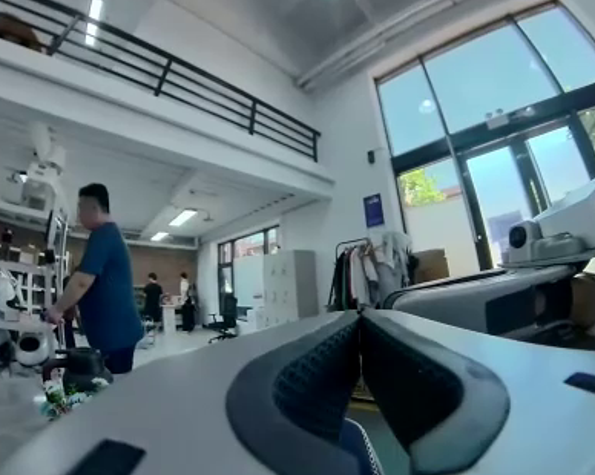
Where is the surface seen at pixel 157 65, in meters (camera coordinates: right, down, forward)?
(-1.819, -1.950, 2.219)

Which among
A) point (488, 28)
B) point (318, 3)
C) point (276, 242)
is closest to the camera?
point (488, 28)

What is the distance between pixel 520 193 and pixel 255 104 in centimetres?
399.7

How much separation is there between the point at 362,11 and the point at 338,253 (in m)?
4.43

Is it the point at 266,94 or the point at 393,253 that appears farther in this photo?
the point at 266,94

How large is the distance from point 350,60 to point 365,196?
263.0 centimetres

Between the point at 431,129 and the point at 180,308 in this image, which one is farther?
the point at 180,308

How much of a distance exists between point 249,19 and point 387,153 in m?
3.44

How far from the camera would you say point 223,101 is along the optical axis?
9.549ft

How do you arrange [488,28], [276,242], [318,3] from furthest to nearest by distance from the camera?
[276,242] > [318,3] > [488,28]

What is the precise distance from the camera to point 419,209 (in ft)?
10.05

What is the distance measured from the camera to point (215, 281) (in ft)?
20.78

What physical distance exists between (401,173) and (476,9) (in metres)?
3.15

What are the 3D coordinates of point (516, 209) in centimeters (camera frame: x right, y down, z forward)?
(272.1, -25.0, 210.2)

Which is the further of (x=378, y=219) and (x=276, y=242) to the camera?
(x=276, y=242)

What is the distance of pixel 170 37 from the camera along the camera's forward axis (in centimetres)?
240.4

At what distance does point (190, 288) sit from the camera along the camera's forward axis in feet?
22.18

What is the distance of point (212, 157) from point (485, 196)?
347.2 centimetres

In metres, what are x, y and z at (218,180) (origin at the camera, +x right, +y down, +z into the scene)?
(-1.240, -0.852, 3.525)

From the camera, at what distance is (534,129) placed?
1.79 m

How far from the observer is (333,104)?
403.7cm

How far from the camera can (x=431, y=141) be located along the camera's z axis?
9.354ft

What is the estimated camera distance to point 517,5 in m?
1.40
